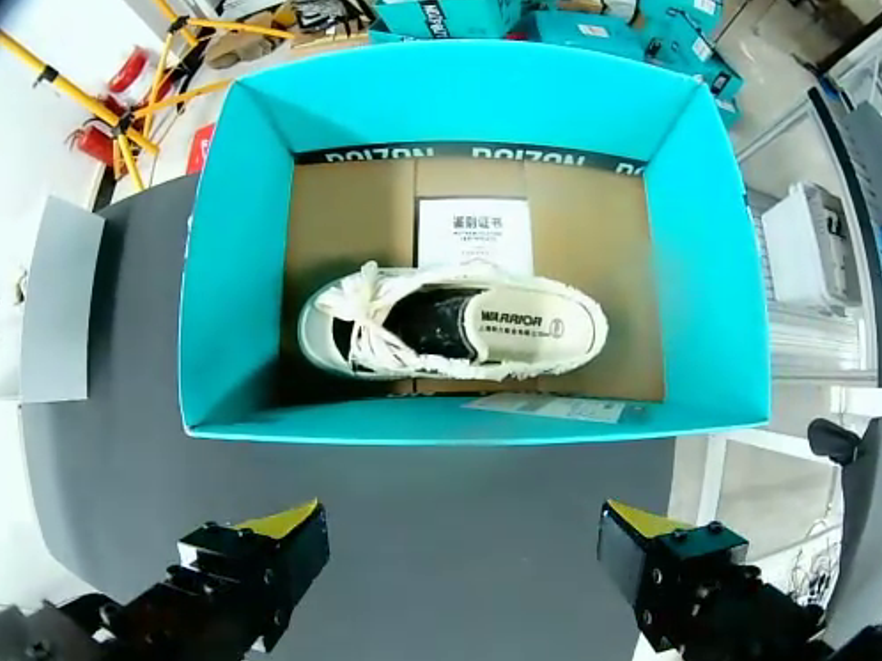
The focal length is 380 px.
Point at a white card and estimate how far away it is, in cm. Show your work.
Pixel: (461, 231)
Edges: (418, 237), (530, 237)
Span in pixels = 530 - 418 = 112 px
Real span ~ 10.9 cm
Depth = focal length * real span / span in pixels = 380 * 10.9 / 112 = 37.0 cm
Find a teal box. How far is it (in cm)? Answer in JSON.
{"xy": [663, 133], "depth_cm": 26.5}
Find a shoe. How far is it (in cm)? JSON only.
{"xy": [470, 321], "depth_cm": 25.2}
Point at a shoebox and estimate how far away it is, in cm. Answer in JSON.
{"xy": [316, 179], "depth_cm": 34.0}
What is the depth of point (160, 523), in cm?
34.8
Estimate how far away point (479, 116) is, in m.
0.276
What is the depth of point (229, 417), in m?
0.243
